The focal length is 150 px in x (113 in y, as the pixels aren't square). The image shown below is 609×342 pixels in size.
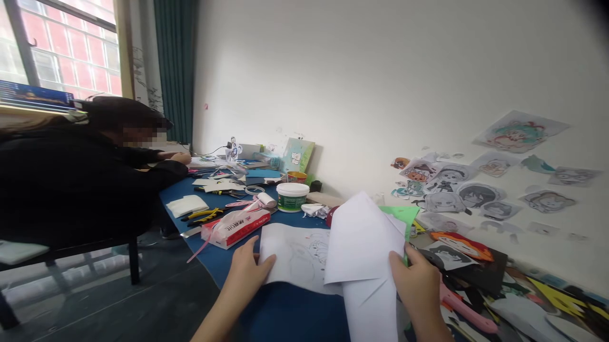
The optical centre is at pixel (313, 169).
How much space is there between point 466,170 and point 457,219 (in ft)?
0.81

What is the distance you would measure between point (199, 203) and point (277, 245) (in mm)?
357

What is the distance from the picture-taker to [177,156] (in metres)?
0.78

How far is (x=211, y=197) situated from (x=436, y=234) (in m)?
0.87

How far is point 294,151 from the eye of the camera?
95.2cm

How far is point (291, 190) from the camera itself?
573 mm

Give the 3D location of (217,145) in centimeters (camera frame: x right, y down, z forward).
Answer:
(-99.6, -33.9, 158.1)

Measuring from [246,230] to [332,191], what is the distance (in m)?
0.53

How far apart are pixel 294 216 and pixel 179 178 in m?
0.59

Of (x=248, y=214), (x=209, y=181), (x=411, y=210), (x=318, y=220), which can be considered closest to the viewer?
(x=411, y=210)

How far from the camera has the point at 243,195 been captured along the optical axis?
0.67 meters

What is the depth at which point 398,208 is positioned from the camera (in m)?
0.41

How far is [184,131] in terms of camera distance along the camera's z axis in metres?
1.97

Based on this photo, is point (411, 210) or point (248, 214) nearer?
point (411, 210)

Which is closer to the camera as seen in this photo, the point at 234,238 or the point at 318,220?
the point at 234,238

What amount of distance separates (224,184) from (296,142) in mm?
508

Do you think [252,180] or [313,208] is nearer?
[313,208]

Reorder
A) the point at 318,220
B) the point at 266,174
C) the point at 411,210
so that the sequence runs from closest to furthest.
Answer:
1. the point at 411,210
2. the point at 318,220
3. the point at 266,174

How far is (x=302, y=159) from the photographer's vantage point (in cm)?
90.5

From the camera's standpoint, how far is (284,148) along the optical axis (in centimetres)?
102.6

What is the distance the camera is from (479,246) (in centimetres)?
50.5

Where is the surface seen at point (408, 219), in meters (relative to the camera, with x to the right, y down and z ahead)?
(0.212, 0.147, 0.337)

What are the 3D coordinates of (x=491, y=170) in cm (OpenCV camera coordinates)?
(60.0, 0.2, 51.1)
